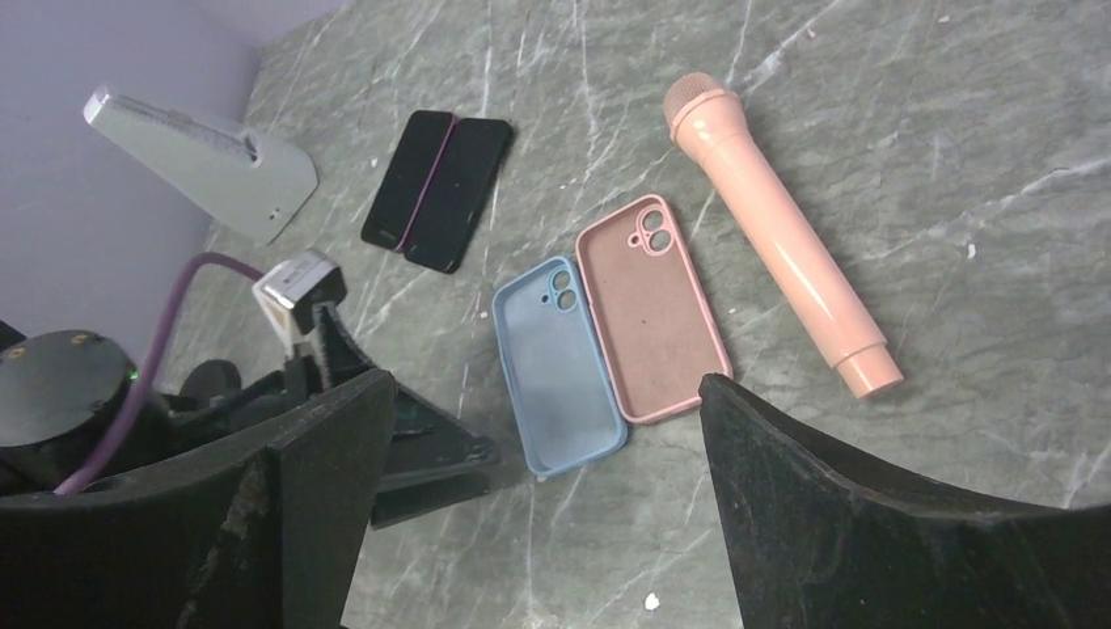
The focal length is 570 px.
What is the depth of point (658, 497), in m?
0.35
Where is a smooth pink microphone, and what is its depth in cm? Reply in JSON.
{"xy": [704, 112], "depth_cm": 35.8}
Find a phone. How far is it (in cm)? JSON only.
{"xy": [446, 222], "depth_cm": 51.2}
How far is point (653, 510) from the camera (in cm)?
34.8
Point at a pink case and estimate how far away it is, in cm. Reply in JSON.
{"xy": [650, 308], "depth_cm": 38.5}
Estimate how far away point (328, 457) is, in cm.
10.9
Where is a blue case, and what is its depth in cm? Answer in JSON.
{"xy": [573, 429], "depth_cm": 39.2}
